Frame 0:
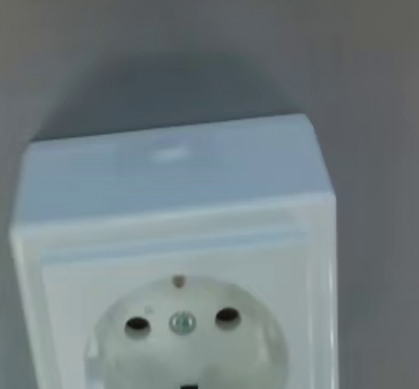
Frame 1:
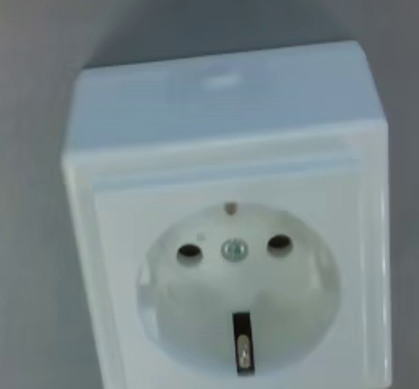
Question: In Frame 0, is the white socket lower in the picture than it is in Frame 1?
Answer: yes

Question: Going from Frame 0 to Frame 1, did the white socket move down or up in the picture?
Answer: up

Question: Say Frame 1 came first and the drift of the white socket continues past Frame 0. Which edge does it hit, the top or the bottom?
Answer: the bottom

